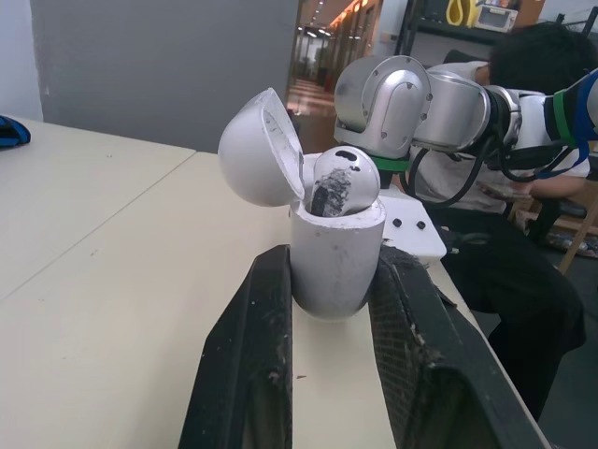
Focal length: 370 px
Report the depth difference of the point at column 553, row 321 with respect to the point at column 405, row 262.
Approx. 0.822 meters.
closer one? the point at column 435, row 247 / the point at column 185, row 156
The point at column 435, row 247.
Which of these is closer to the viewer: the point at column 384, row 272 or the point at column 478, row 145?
The point at column 384, row 272.
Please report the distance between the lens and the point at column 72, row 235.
Approx. 0.345 meters.
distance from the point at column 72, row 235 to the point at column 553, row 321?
Approx. 1.038 meters.
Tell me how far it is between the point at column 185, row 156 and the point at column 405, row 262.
Approx. 0.594 meters.
